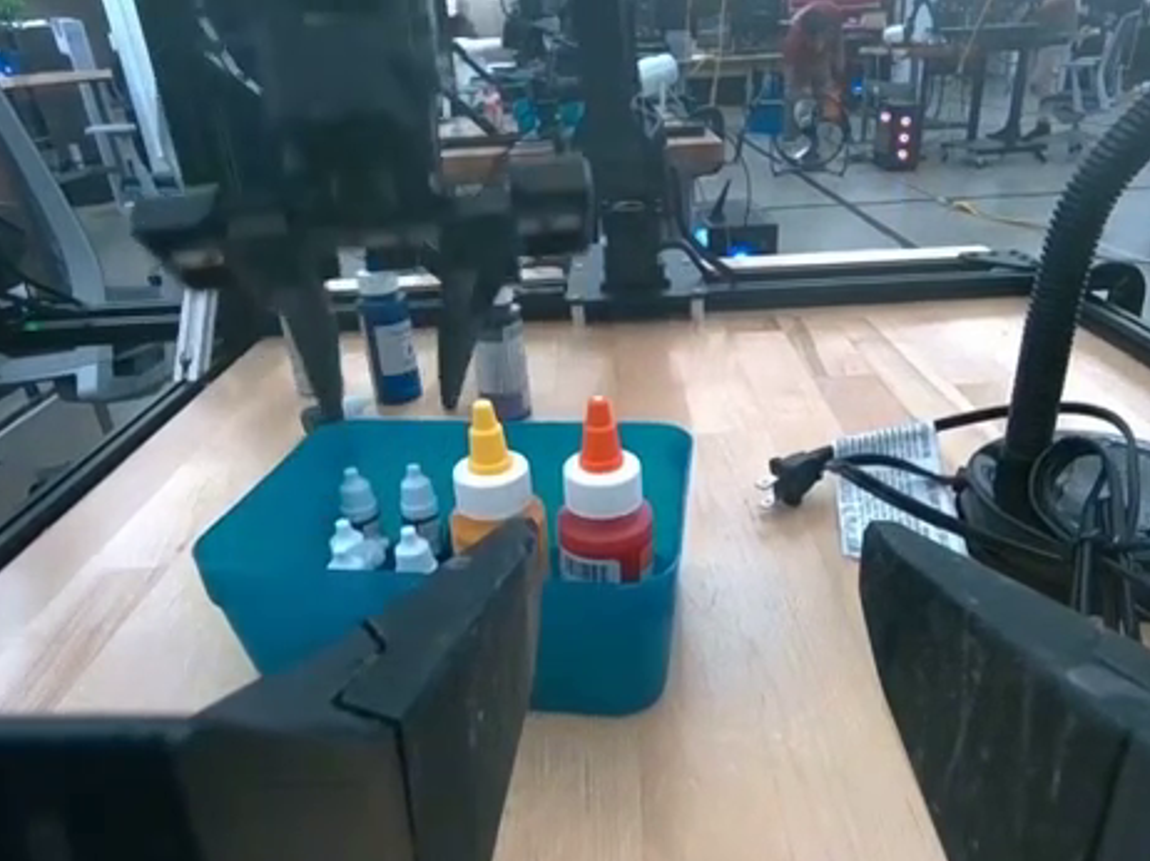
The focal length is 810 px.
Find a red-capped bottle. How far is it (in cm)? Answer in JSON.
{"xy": [603, 521], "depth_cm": 27.2}
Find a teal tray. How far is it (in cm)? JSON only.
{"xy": [292, 605], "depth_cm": 28.5}
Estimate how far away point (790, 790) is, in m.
0.271
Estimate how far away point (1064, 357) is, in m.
0.363
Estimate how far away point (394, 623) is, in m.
0.075
